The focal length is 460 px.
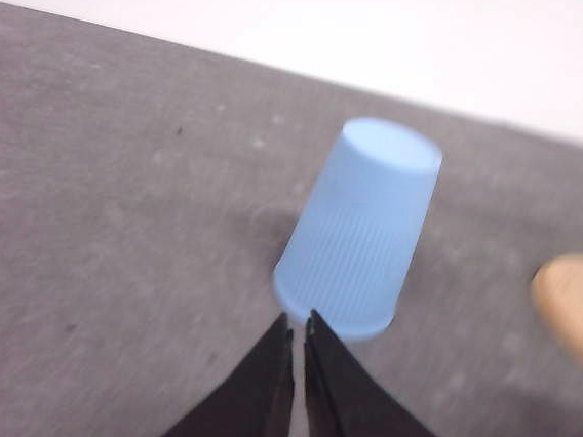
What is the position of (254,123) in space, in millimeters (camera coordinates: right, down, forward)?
(-41, -104, 512)

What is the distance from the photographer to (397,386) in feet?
0.849

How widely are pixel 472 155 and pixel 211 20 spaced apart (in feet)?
1.334

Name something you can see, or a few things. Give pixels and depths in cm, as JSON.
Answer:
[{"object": "upside-down cup", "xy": [362, 229], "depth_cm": 25.0}]

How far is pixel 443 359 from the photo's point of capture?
0.284 meters

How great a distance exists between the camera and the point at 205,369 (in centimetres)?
23.8

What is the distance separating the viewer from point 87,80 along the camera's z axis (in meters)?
0.501

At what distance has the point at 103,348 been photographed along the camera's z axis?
235mm

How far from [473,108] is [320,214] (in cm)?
57.0

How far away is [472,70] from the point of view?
70.3cm

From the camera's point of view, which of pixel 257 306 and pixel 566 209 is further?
pixel 566 209

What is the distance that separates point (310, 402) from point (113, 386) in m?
0.146

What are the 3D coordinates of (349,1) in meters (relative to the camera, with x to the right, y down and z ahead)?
(0.081, -0.304, 0.652)

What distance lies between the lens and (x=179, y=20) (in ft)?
2.195

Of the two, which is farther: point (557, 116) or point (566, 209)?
point (557, 116)

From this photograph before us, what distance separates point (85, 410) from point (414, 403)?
6.40 inches

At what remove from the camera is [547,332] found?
0.329m

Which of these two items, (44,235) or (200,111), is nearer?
(44,235)
